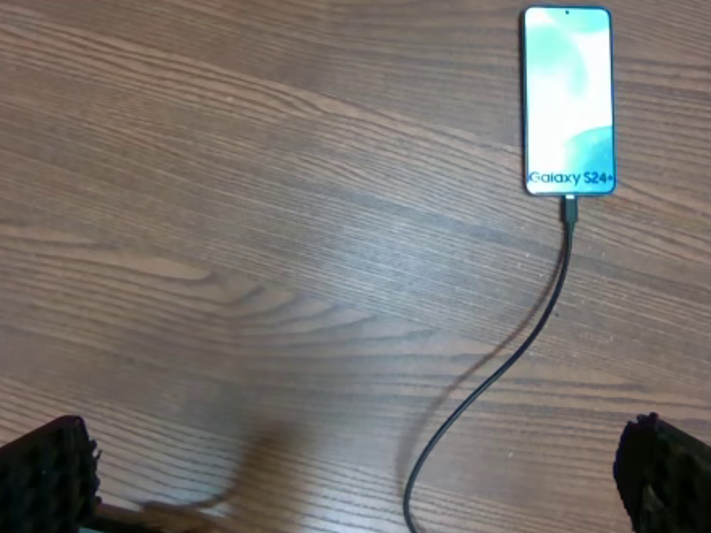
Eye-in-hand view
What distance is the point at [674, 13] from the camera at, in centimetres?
Approx. 44.8 cm
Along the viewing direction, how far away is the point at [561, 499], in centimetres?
Approx. 42.7 cm
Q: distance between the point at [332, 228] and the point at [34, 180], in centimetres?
Approx. 23.6 cm
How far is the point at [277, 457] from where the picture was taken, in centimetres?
Approx. 41.1 cm
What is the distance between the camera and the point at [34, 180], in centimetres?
Approx. 40.4 cm
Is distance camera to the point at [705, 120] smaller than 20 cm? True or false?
False
